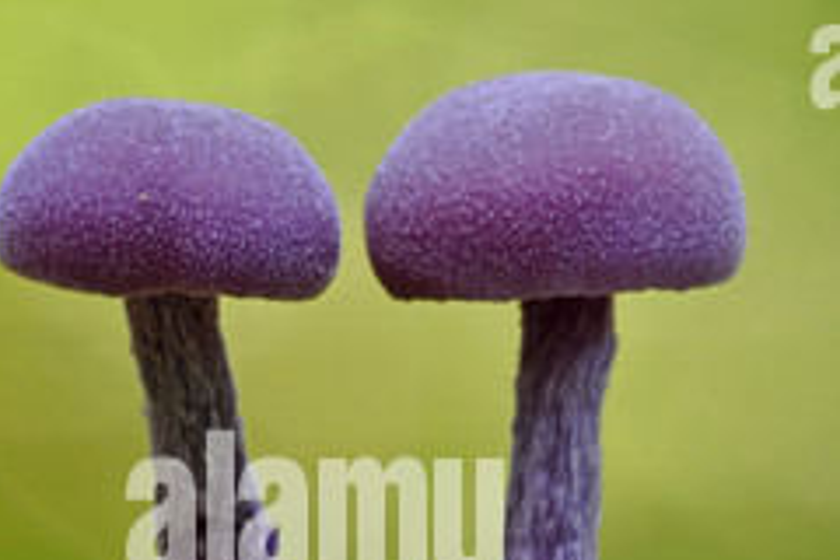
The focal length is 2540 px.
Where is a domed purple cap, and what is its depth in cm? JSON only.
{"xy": [554, 194], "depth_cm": 12.8}
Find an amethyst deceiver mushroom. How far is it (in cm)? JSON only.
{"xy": [547, 253], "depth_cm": 12.8}
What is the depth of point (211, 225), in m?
0.128
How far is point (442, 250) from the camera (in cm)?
13.0
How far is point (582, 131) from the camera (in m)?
0.130
